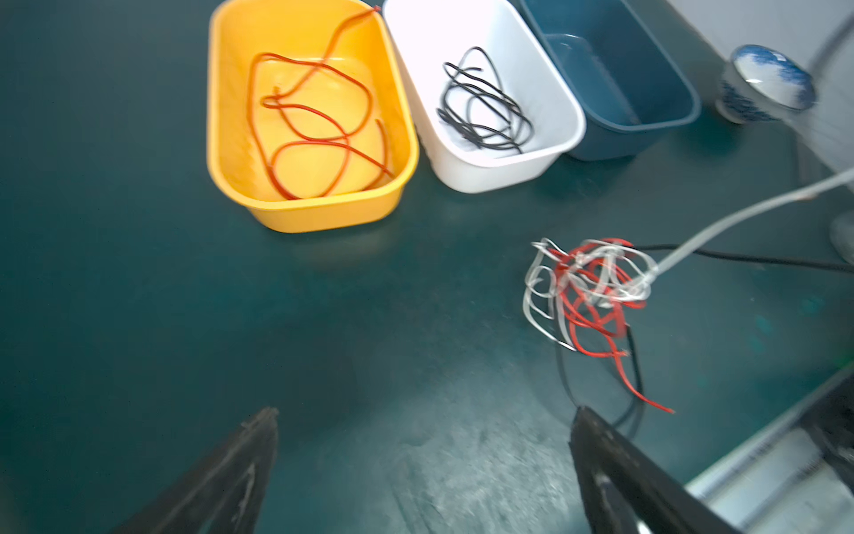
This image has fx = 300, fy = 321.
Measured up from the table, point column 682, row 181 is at 0cm.
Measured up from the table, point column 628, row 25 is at 6cm.
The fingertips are 16cm off the table.
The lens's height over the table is 27cm.
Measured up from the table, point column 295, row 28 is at 4cm.
